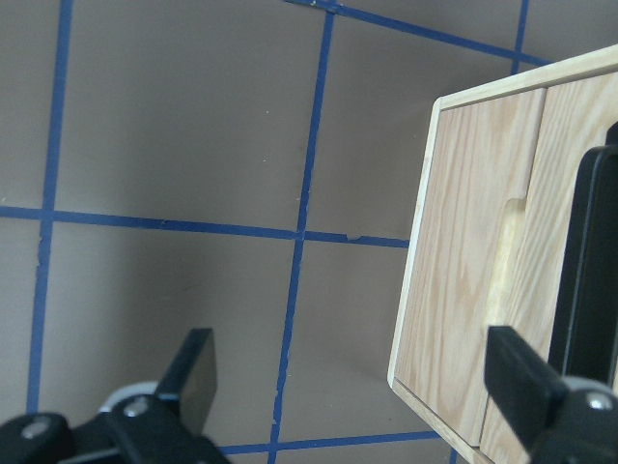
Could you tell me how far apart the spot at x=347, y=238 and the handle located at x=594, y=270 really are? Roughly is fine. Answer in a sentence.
They're about 26cm apart.
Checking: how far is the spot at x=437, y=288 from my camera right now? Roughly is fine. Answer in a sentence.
The spot at x=437, y=288 sits about 46cm away.
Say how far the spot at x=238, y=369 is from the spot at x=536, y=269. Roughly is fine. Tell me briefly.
Straight line: 31cm.
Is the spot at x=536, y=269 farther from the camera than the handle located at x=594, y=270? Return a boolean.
True
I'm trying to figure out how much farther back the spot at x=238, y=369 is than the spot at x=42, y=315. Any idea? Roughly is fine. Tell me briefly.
Close to 6cm.
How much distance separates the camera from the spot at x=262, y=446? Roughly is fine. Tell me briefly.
Close to 50cm.
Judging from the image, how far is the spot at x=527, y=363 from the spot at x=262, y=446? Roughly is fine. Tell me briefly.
Estimated: 44cm.
